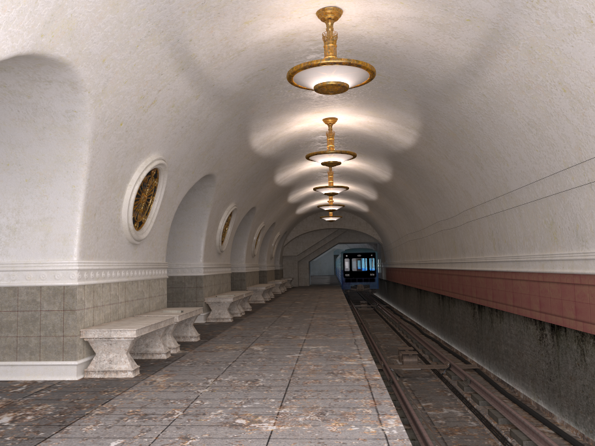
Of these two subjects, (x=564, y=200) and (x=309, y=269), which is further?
(x=309, y=269)

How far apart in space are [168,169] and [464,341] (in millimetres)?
8465

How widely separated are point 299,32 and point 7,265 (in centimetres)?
427

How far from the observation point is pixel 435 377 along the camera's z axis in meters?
11.7

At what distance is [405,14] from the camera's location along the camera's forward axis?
6.45 m

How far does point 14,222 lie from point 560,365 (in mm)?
7025

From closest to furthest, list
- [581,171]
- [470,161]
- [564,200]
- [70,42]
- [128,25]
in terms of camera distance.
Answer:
[70,42] < [128,25] < [581,171] < [564,200] < [470,161]

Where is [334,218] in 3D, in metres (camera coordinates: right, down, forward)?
(1.62, -0.22, 25.48)

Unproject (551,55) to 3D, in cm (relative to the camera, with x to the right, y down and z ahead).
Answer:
(245, -162, 562)

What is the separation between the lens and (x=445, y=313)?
15557 mm

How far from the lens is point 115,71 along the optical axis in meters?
5.49

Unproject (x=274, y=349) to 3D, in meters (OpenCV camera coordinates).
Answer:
(-0.32, 1.72, 7.86)

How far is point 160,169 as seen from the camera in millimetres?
7873

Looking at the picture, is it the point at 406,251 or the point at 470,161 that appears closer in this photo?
the point at 470,161

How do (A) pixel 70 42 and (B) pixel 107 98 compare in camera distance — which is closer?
(A) pixel 70 42

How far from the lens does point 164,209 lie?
8842mm

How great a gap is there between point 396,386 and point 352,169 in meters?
8.98

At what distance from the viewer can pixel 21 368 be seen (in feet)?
19.7

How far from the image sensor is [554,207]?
24.3ft

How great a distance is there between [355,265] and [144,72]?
28924 mm

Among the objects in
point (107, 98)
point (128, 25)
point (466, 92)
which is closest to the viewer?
point (128, 25)

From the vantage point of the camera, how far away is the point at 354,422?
13.6 feet

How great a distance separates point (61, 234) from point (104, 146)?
1.03 meters
